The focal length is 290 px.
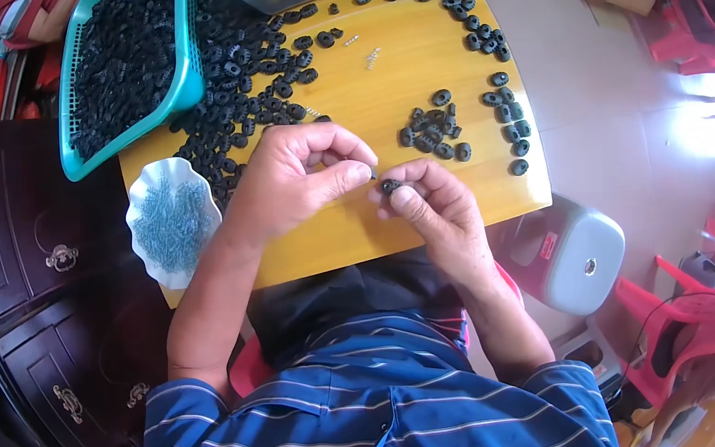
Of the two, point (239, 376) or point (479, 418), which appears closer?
point (479, 418)

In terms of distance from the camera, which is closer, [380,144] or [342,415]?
[342,415]

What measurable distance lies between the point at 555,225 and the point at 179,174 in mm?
731

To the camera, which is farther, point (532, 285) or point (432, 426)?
point (532, 285)

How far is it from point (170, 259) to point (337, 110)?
1.018 feet

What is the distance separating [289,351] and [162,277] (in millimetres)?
239

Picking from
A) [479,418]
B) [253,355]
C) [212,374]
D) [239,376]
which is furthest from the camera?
[253,355]

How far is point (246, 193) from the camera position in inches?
7.70

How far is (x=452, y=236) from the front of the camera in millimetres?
230

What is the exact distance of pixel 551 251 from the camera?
53.7 centimetres

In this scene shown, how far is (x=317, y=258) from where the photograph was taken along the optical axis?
0.351 m

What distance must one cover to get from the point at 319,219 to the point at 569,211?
1.827ft

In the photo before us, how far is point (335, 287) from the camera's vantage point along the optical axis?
16.00 inches

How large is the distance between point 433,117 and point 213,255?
0.260m

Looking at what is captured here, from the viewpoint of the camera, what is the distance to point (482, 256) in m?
0.236

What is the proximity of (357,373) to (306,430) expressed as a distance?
11.7cm

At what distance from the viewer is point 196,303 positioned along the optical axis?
24.1cm

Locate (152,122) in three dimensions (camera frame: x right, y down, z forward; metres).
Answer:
(-0.215, -0.109, 0.233)

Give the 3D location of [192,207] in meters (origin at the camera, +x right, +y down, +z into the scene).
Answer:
(-0.213, -0.023, 0.330)

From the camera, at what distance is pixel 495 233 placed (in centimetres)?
81.3

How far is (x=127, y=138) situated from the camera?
0.237 meters

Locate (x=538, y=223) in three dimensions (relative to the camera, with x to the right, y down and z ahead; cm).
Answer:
(45.4, -0.4, 62.3)

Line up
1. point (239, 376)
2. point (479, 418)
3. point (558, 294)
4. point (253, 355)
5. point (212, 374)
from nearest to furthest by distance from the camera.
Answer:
point (479, 418)
point (212, 374)
point (239, 376)
point (253, 355)
point (558, 294)
